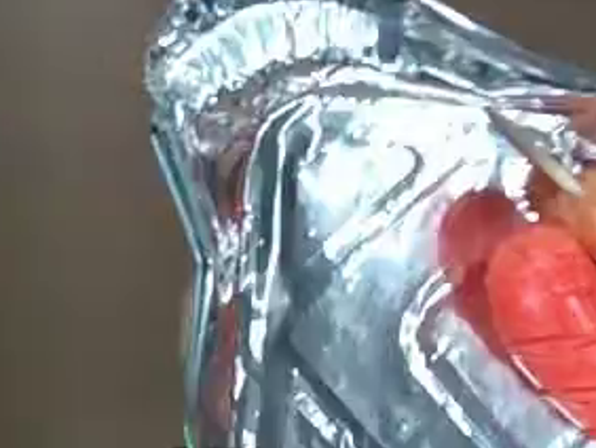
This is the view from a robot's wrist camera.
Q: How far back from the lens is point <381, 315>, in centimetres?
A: 18.6cm
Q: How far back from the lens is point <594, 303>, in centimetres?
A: 17.7cm
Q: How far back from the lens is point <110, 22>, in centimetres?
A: 20.6cm
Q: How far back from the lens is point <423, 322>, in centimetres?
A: 18.8cm
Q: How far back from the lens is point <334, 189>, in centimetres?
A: 18.0cm
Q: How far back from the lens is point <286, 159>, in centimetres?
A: 17.5cm
